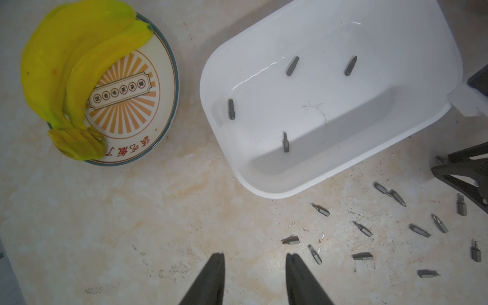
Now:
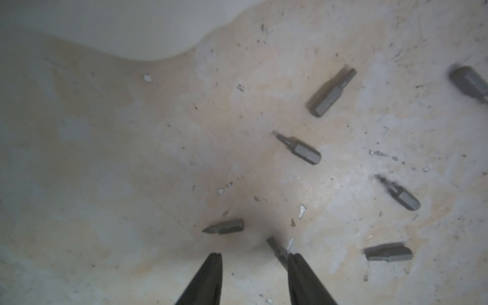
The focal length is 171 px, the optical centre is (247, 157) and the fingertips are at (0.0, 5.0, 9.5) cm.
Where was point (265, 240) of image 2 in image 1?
[308, 248]
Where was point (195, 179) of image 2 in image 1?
[280, 220]
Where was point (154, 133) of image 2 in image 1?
[266, 202]
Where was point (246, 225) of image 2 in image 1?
[300, 241]
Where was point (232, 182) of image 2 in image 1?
[294, 222]
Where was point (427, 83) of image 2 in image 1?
[366, 187]
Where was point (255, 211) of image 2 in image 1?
[304, 235]
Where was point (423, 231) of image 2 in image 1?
[377, 247]
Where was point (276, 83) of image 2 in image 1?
[311, 187]
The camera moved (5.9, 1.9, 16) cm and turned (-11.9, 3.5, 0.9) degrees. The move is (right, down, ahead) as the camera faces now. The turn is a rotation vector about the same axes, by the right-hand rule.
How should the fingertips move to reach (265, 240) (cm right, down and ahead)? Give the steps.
Same point in image 1: (308, 248)
Lens distortion: small, but non-square pixels can throw off triangulation
Estimated depth: about 10.1 cm
Right of the camera: about 1.0 cm
Down from the camera: about 4.6 cm
Offset = (right, down, depth) - fingertips = (1.0, 4.6, 10.1) - (0.0, 5.0, 9.5) = (1.0, -0.4, 0.6) cm
Between the fingers? maybe
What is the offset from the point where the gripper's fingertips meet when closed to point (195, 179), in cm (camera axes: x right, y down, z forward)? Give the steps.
Same point in image 1: (280, 220)
Lens distortion: small
Without the rotation = (280, 220) rotated by (11.9, -3.5, -0.9) degrees = (268, 181)
Shift in x = 268 - 195 = 73 px
Pixels from centre = 268 - 247 = 21 px
Depth = (focal length * move right - pixels from centre * move ahead) / shift = (171 * 5.9 - 21 * 16) / 73 = (1008.9 - 336) / 73 = 672.9 / 73 = 9.2 cm
Right of the camera = (x - centre x) * depth / focal length = (195 - 247) * 9.2 / 171 = -2.8 cm
Down from the camera = (y - centre y) * depth / focal length = (179 - 157) * 9.2 / 171 = 1.2 cm
Offset = (right, down, depth) - fingertips = (-2.8, 1.2, 9.2) - (0.0, 5.0, 9.5) = (-2.8, -3.8, -0.3) cm
Between the fingers? no
